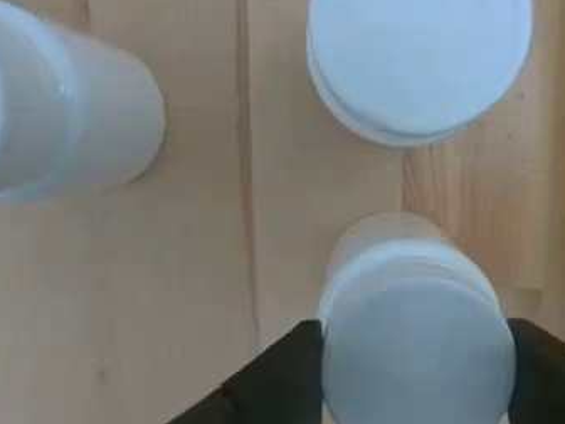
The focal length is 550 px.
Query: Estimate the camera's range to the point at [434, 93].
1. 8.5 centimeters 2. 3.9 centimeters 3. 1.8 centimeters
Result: 1
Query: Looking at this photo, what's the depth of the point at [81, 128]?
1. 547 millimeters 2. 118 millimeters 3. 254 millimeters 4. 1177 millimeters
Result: 2
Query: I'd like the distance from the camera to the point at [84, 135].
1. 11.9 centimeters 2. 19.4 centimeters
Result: 1
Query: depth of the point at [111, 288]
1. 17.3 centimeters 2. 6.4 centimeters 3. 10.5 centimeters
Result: 1
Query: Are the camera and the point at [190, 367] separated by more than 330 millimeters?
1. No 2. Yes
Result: 1
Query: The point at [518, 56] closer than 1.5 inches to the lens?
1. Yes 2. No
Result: 2
